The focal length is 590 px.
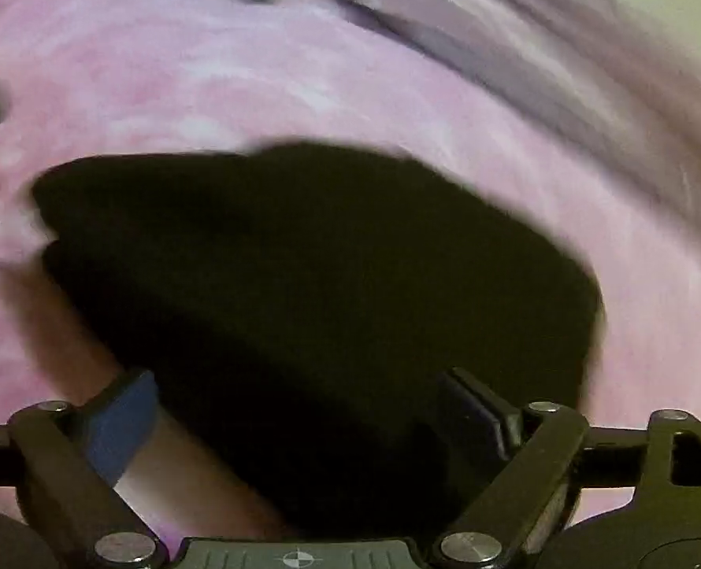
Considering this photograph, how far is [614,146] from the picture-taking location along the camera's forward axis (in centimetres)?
79.2

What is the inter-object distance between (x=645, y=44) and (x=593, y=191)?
0.244m

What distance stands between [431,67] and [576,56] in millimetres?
221

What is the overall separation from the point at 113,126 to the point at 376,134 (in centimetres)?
26.6

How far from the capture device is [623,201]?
79.6 centimetres

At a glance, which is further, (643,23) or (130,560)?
(643,23)

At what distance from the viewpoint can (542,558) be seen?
5.8 cm

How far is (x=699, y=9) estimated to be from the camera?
5.965 feet

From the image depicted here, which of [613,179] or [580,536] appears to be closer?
[580,536]

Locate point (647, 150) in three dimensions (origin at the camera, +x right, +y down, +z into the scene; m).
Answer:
(0.449, -0.190, 0.778)

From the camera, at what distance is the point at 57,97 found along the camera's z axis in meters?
0.368

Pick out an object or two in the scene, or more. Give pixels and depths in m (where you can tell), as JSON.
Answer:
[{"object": "black garment", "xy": [323, 291]}, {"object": "pink floral blanket", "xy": [157, 71], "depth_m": 0.466}]

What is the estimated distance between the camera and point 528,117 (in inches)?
32.10

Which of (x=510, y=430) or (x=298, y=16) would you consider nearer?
(x=510, y=430)

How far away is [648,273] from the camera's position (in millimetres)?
646

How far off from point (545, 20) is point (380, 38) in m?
0.251

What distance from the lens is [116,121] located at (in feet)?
1.257

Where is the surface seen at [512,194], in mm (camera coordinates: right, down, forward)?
(175, -94, 606)
